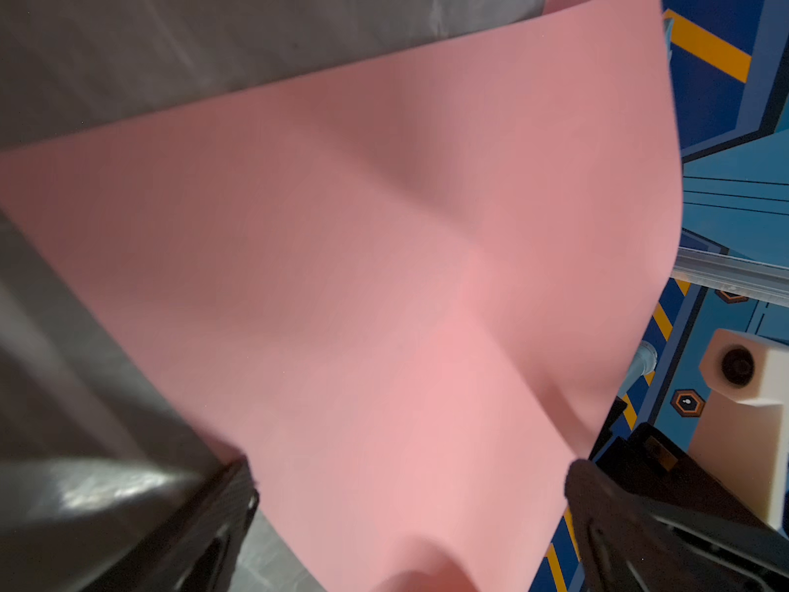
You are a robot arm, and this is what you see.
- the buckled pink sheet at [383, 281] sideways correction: 1cm to the left
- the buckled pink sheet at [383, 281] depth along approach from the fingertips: 3cm
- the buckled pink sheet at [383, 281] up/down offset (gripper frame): 4cm up
